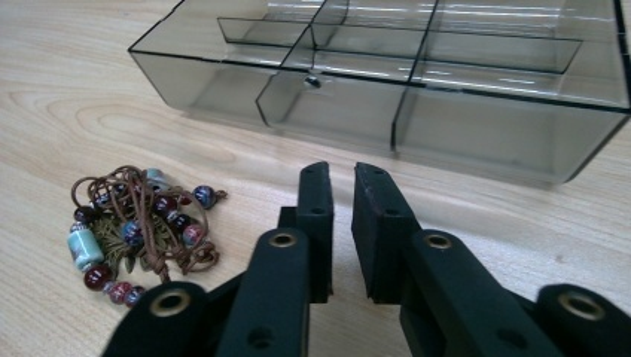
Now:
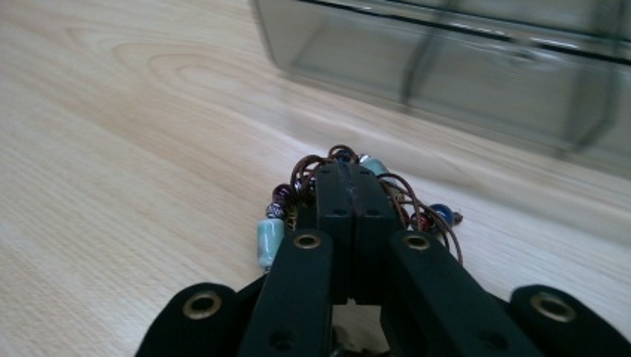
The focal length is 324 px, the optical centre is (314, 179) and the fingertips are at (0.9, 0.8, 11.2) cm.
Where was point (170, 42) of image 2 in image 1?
[96, 96]
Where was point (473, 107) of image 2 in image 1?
[319, 124]
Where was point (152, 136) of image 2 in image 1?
[71, 175]
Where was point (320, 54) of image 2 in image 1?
[216, 95]
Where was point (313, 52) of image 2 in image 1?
[210, 94]
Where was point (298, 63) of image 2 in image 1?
[196, 104]
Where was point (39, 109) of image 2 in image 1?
out of view
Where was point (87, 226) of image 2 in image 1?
[3, 258]
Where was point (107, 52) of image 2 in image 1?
[41, 109]
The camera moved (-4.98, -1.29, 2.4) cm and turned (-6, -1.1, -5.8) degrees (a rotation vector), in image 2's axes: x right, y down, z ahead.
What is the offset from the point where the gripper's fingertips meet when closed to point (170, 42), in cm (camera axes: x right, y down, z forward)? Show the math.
Match in image 1: (96, 96)
Lens distortion: small
Corrected for the turn = (96, 96) rotated by (6, 1.1, 5.8) degrees = (109, 38)
Parallax in x = 109 - 170 = -61 px
Pixels from centre = 109 - 314 = -205 px
Depth = (focal length · move right - pixels from centre · move ahead) / parallax = (324 · (-4.98) - (-205) · 2.4) / (-61) = (-1613.52 - (-492)) / (-61) = -1121.52 / (-61) = 18.4 cm
Right of the camera = (x - centre x) · depth / focal length = (170 - 314) · 18.4 / 324 = -8.2 cm
Down from the camera = (y - centre y) · depth / focal length = (42 - 179) · 18.4 / 324 = -7.8 cm
Offset = (right, down, depth) - fingertips = (-8.2, -7.8, 18.4) - (0.9, 0.8, 11.2) = (-9.1, -8.6, 7.2) cm
Between the fingers? no
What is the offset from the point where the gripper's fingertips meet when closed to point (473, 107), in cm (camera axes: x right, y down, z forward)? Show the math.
Match in image 1: (319, 124)
Lens distortion: small
Corrected for the turn = (319, 124) rotated by (6, 1.1, 5.8) degrees = (333, 89)
Parallax in x = 333 - 473 = -140 px
Pixels from centre = 333 - 314 = 19 px
Depth = (focal length · move right - pixels from centre · move ahead) / parallax = (324 · (-4.98) - 19 · 2.4) / (-140) = (-1613.52 - 45.6) / (-140) = -1659.12 / (-140) = 11.9 cm
Right of the camera = (x - centre x) · depth / focal length = (473 - 314) · 11.9 / 324 = 5.8 cm
Down from the camera = (y - centre y) · depth / focal length = (107 - 179) · 11.9 / 324 = -2.6 cm
Offset = (right, down, depth) - fingertips = (5.8, -2.6, 11.9) - (0.9, 0.8, 11.2) = (4.9, -3.4, 0.7) cm
Between the fingers? no
